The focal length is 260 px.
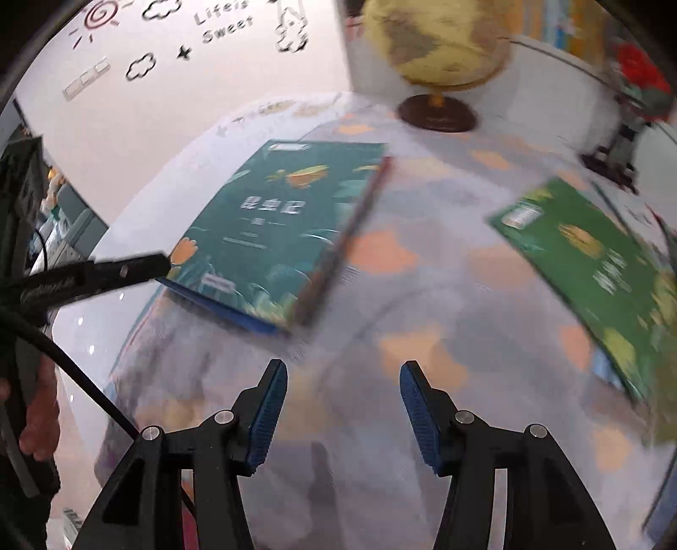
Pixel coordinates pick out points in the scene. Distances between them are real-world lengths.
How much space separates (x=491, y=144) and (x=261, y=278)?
13.16 inches

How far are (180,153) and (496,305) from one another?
0.632 metres

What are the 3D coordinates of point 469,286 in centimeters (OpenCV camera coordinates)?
(9.2, -0.8, 16.9)

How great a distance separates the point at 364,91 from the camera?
406 mm

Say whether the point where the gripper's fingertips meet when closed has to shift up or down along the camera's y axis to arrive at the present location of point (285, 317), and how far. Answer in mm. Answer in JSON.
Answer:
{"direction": "up", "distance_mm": 24}

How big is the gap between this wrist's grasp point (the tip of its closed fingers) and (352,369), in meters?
0.029

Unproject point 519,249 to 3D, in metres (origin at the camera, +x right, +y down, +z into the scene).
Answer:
(0.146, -0.039, 0.174)

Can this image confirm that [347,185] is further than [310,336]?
Yes

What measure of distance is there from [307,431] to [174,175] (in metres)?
0.476

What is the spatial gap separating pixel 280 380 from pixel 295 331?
71 millimetres

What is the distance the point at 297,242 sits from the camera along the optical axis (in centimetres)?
18.9

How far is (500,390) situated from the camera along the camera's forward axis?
0.435 ft

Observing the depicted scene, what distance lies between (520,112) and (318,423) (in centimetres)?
53.2

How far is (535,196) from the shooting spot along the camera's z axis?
19.7 centimetres

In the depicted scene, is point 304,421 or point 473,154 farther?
point 473,154

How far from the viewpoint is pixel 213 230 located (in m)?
0.214

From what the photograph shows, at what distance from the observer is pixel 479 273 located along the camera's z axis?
172 millimetres

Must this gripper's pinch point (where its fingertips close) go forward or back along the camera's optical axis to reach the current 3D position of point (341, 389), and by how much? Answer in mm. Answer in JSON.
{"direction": "forward", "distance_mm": 22}

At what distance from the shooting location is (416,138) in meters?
0.276

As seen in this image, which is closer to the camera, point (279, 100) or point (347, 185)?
point (347, 185)

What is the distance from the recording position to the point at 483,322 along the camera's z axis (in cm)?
15.5

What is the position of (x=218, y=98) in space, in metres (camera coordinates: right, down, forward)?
(-0.333, -0.542, 0.493)

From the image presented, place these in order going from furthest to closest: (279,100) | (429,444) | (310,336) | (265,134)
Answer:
(279,100), (265,134), (310,336), (429,444)

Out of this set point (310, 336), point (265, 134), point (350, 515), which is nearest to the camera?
point (350, 515)

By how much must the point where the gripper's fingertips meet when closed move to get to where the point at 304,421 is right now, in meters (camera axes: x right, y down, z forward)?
(-0.024, 0.039, 0.016)

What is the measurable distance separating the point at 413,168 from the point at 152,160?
605mm

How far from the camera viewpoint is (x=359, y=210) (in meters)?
0.217
